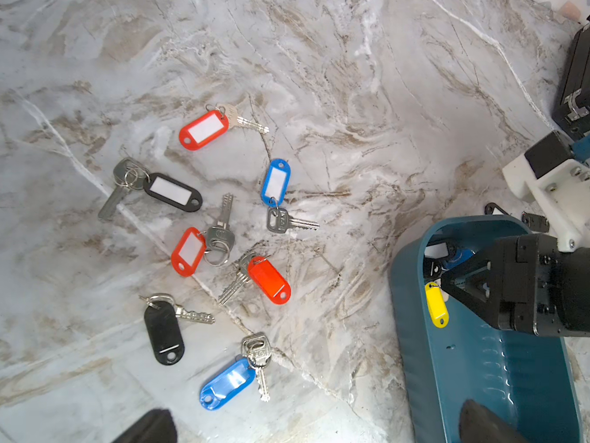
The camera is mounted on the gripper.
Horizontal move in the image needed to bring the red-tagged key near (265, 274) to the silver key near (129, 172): left.
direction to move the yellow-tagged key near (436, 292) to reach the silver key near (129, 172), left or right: left
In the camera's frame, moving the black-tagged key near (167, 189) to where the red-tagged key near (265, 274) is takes 3.2 inches to the right, 2.7 inches down and 0.6 inches forward.
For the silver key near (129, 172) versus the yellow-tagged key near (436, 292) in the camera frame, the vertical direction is up.
